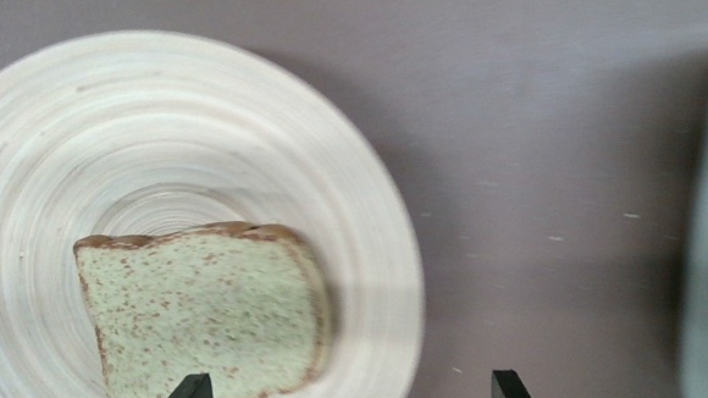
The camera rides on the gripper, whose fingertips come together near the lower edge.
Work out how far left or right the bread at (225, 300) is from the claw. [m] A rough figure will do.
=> 0.08 metres to the left
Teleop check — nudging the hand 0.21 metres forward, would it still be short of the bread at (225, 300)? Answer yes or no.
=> No
